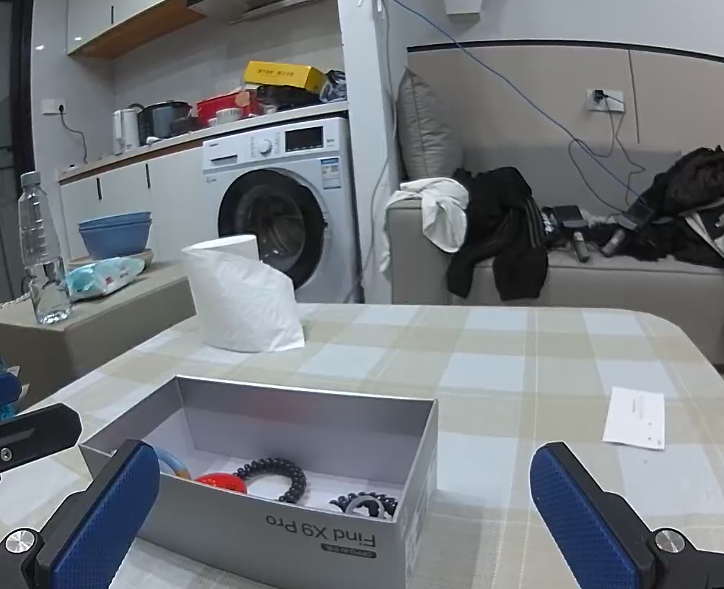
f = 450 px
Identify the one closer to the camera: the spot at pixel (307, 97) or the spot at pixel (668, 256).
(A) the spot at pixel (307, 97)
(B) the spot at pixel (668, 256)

(B) the spot at pixel (668, 256)

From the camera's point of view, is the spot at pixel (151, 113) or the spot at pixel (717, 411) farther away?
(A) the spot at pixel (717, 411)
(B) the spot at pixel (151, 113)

(B) the spot at pixel (151, 113)

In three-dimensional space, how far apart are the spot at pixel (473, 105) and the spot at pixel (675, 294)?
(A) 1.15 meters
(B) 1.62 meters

(A) 1.15 meters

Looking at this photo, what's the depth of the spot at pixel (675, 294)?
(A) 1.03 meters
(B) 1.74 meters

(A) 1.03 meters

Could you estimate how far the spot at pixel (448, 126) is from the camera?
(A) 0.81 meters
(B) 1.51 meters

(B) 1.51 meters

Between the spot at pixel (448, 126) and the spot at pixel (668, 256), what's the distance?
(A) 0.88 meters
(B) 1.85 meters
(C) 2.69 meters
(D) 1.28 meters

(A) 0.88 meters

